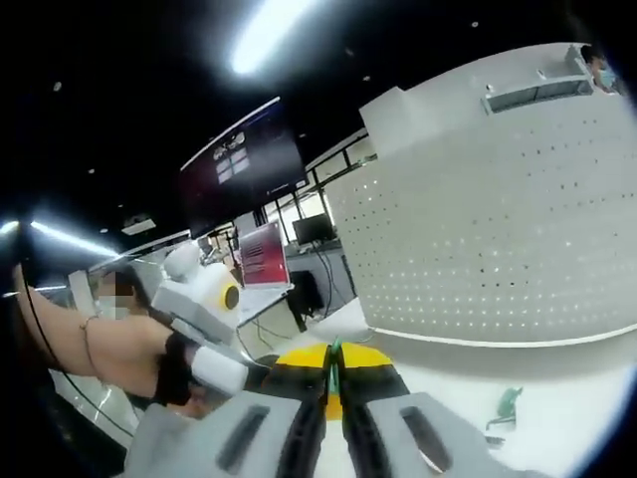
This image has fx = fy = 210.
Q: Can you tell if the point at 450,348 is closer to the camera than the point at 202,182?
A: Yes.
Q: Now find how far the point at 488,320 is from the point at 483,334. Roughly is fine.
A: The Euclidean distance from the point at 483,334 to the point at 488,320 measures 0.03 meters.
Q: Checking: how far is the point at 483,334 from my camera right now? Roughly is fine.
A: The depth of the point at 483,334 is 0.28 meters.
